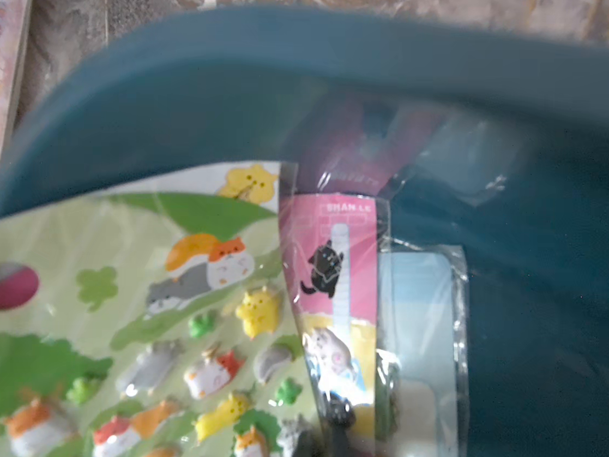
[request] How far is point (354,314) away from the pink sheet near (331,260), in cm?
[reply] 1.3 cm
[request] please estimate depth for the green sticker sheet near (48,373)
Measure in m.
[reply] 0.072 m
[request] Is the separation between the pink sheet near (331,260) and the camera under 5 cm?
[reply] no
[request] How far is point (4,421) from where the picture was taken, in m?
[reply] 0.070 m
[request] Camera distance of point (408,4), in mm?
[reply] 100 mm
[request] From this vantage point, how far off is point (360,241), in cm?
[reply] 8.6 cm
